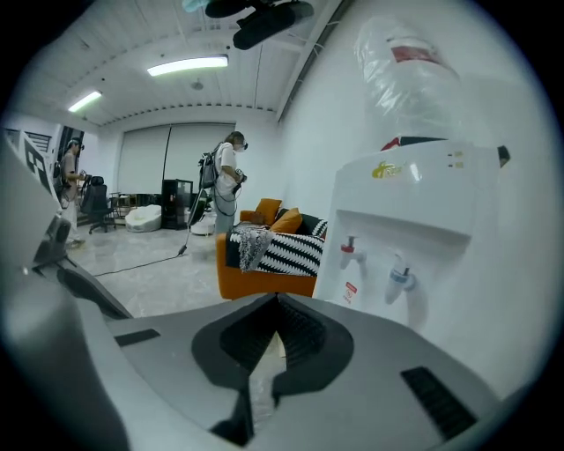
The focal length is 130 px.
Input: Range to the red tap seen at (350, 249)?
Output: Its depth is about 8.7 in.
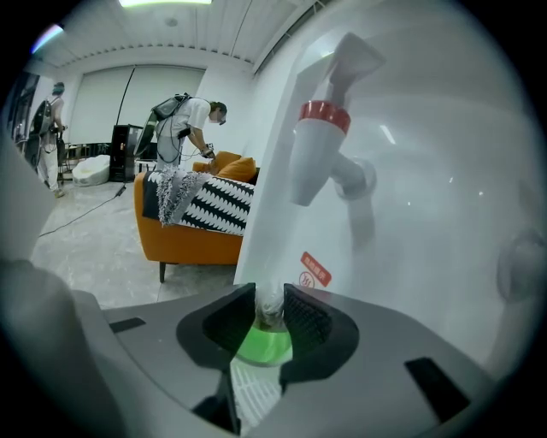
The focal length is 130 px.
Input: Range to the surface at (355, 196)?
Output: Its depth is about 2.9 in.
